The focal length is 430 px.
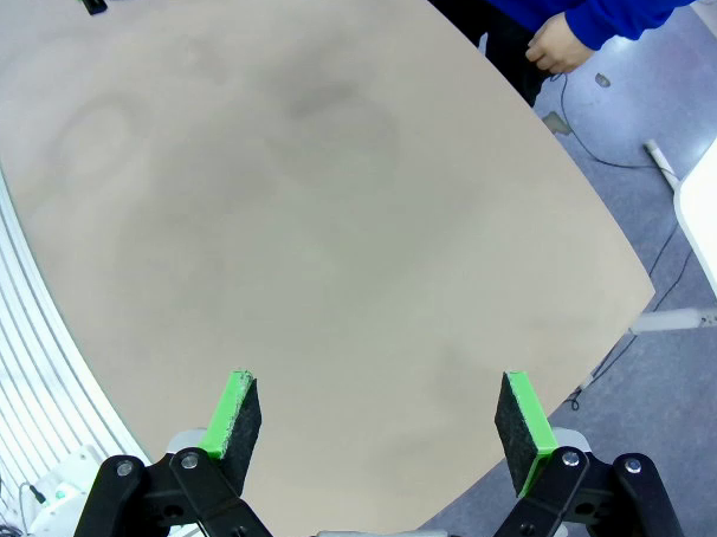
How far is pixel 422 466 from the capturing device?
1.352ft

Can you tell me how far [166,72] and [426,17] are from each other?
346 millimetres

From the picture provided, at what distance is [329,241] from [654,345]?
1659 mm

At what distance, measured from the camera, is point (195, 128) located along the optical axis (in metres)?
0.45

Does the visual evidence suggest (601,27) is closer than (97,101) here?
No

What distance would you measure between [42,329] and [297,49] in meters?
0.55

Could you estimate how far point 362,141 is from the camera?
1.520 ft

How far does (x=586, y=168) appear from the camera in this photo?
155.4 cm

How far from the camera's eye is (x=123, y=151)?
434 millimetres

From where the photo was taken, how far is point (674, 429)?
4.637ft

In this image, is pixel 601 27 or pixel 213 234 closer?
pixel 213 234

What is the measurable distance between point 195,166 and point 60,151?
7.58 inches

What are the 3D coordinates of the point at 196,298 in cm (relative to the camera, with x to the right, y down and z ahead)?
(-16.5, 3.0, 41.7)

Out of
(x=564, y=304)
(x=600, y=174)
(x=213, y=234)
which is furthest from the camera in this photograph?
(x=600, y=174)

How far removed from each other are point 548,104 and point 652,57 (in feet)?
3.13

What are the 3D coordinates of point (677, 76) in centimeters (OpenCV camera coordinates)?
(179.0, -109.9, 174.4)

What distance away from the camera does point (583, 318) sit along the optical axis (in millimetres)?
458

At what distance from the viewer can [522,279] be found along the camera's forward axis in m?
0.46

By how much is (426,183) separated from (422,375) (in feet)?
0.68

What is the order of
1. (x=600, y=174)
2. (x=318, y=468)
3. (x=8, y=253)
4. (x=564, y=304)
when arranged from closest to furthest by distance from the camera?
(x=318, y=468), (x=564, y=304), (x=8, y=253), (x=600, y=174)

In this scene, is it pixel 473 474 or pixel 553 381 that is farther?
pixel 553 381

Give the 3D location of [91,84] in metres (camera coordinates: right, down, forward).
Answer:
(-0.346, -0.242, 0.444)

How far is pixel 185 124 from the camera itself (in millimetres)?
446
